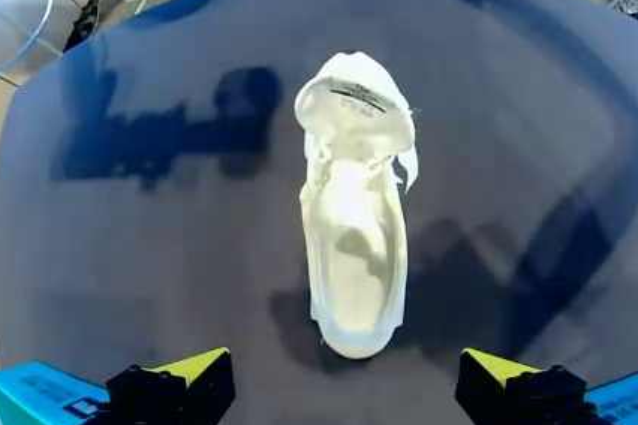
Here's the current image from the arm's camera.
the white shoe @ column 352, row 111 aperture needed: 0.07 m
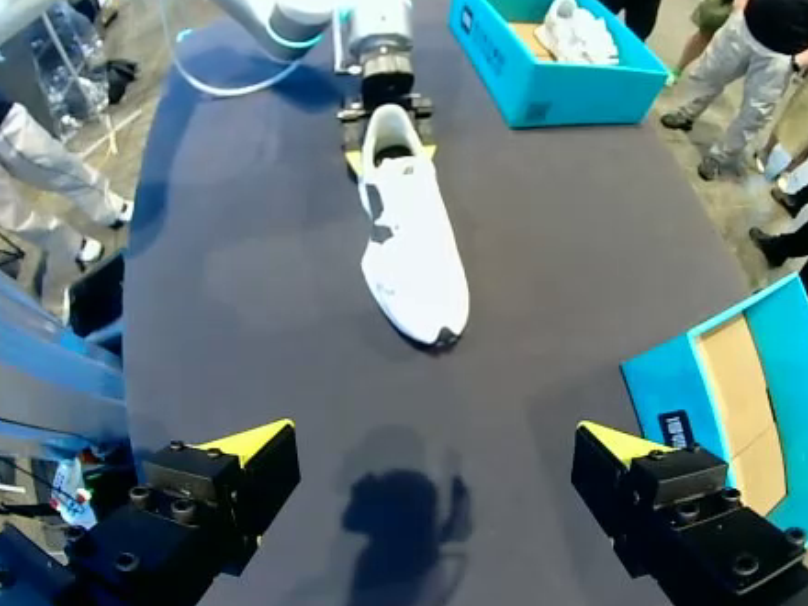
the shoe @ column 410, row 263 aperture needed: 0.09 m
